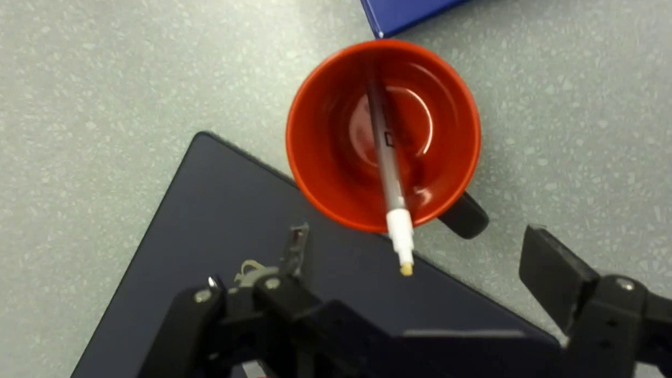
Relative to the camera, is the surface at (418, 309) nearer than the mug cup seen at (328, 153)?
no
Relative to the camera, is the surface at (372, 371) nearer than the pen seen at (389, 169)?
yes
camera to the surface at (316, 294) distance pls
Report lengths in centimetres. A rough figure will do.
28 centimetres
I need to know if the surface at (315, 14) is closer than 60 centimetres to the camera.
yes
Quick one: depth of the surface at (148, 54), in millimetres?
281 millimetres
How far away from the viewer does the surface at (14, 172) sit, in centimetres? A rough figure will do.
32 centimetres
